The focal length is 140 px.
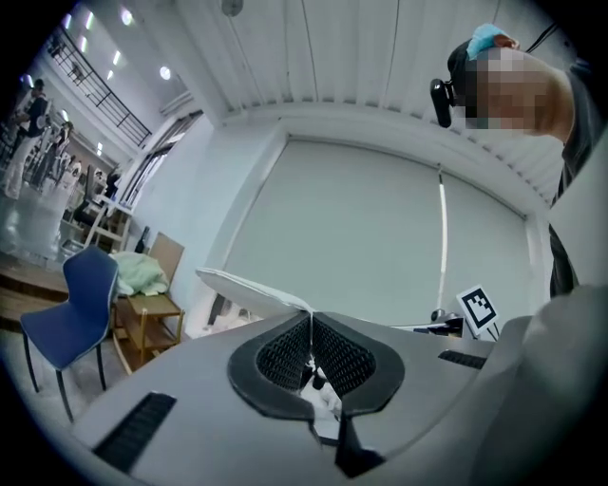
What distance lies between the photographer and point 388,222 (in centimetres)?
99.1

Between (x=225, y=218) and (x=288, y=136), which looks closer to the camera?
(x=225, y=218)

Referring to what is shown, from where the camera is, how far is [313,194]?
1.155 metres

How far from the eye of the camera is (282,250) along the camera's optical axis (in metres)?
1.063

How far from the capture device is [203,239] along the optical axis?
38.55 inches

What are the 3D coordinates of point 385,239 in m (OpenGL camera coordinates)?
(0.559, 0.026, -0.962)

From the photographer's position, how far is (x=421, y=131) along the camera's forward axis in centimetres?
89.8

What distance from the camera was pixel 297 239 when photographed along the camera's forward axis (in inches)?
42.02

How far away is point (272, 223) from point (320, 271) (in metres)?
0.543

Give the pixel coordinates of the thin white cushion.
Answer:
[251, 287]

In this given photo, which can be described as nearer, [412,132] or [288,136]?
[412,132]

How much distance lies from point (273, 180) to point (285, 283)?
93.5cm

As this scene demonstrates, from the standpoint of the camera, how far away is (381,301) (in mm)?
862

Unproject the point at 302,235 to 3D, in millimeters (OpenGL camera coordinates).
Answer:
(-40, 56, -1069)

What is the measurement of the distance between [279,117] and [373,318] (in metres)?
2.079

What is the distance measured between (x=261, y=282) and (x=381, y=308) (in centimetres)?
86.7

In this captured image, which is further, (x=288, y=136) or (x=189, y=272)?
(x=288, y=136)

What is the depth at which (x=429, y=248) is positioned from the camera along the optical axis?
887 millimetres
